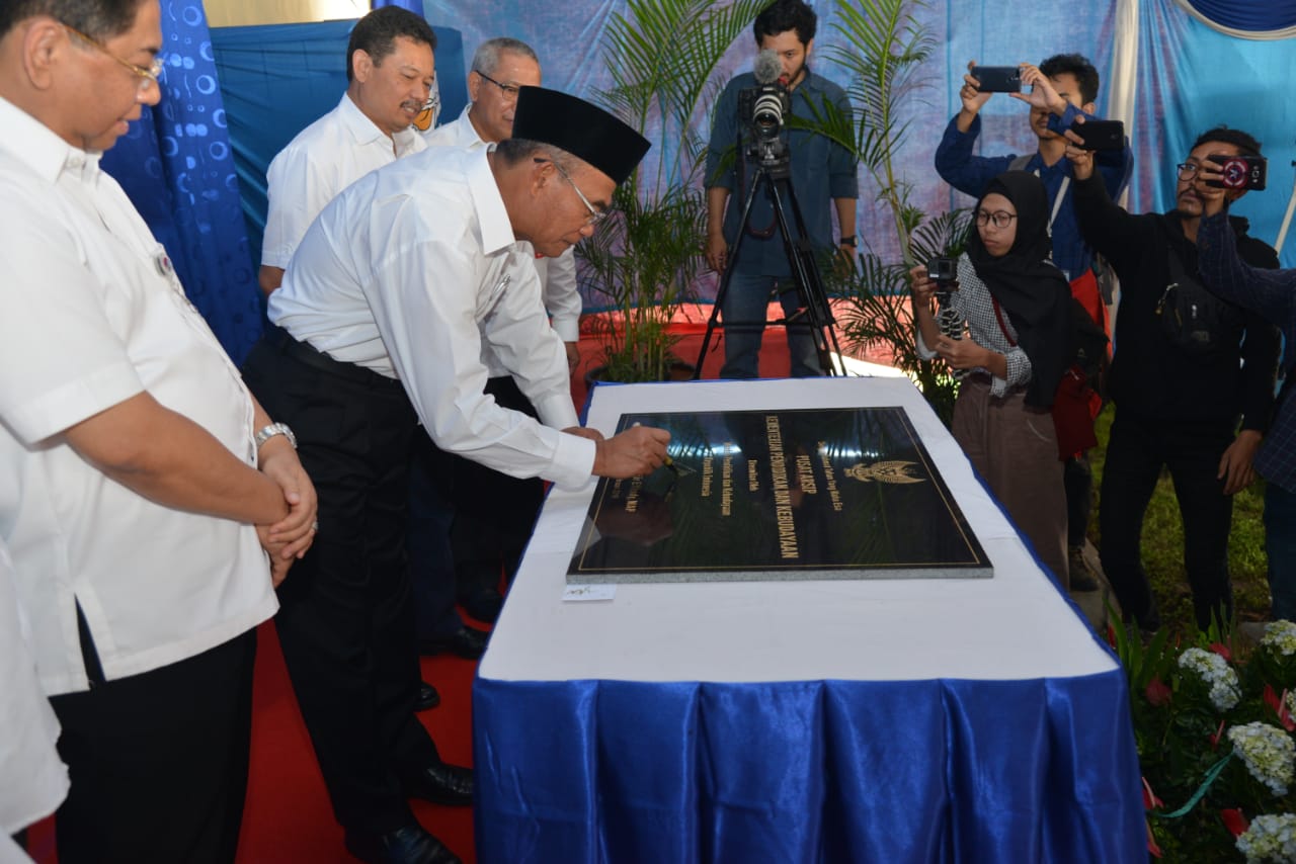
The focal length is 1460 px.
Operator: Check the photo: how much farther is the black peci cap at (578, 131) than the eyeglasses on man's face at (138, 70) in cm?
Robot: approx. 51 cm
Operator: How much is the distance from the black peci cap at (578, 131) to the video camera at (764, 109) in cm?
Robot: approx. 195 cm
Operator: Say which is more distant from the camera: the black trousers at (348, 578) or the man holding smartphone at (1068, 245).
Robot: the man holding smartphone
Operator: Kindly provide the distance between the man holding smartphone at (1068, 245) and the black trousers at (348, 578). [cm]
Robot: approx. 224 cm
Operator: From where the camera stands, is the point at (385, 558) or the camera tripod closer?
Robot: the point at (385, 558)
Operator: What's the range from the camera to the video camera at (764, 109) in cm?
Robot: approx. 445 cm
Operator: If I'm looking through this camera, how far away is the point at (468, 422) in cm?
Robot: approx. 262 cm
